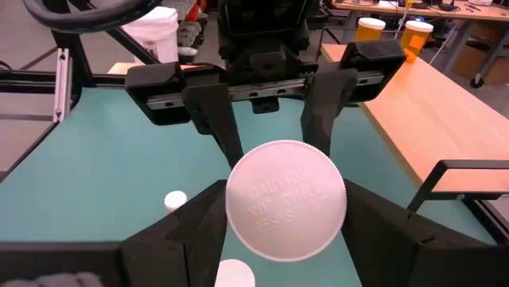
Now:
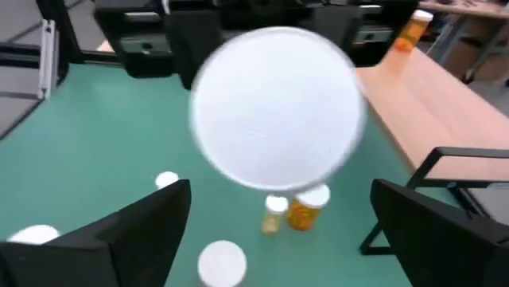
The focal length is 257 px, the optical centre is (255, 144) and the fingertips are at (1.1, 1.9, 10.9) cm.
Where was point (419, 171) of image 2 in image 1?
[425, 184]
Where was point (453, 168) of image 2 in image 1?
[461, 181]
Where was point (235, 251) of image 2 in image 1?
[244, 268]
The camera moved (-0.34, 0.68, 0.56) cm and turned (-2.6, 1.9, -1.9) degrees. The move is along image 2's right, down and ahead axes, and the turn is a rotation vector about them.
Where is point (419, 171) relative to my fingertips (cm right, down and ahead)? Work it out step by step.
In image 1: (425, 184)
Lens distortion: small
With the camera's turn undone = (425, 184) rotated by (2.6, -1.9, 1.9) degrees = (411, 177)
Parallax in x = 411 − 419 = -8 px, too small to triangulate
Estimated depth ≈ 23.7 cm
Right of the camera ≈ 15.3 cm
Down from the camera ≈ 2.4 cm
From the fingertips = (right, down, depth) − fingertips = (15.3, 2.4, 23.7) − (1.1, 1.9, 10.9) = (14.2, 0.5, 12.8) cm
Between the fingers? no
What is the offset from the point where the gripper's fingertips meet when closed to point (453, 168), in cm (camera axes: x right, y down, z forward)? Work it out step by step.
In image 1: (461, 181)
Lens distortion: small
With the camera's turn undone = (461, 181) rotated by (2.6, -1.9, 1.9) degrees = (445, 175)
Parallax in x = 445 − 453 = -8 px, too small to triangulate
Estimated depth ≈ 25.1 cm
Right of the camera ≈ 19.6 cm
Down from the camera ≈ 2.4 cm
From the fingertips = (right, down, depth) − fingertips = (19.6, 2.4, 25.1) − (1.1, 1.9, 10.9) = (18.5, 0.5, 14.2) cm
Between the fingers? no
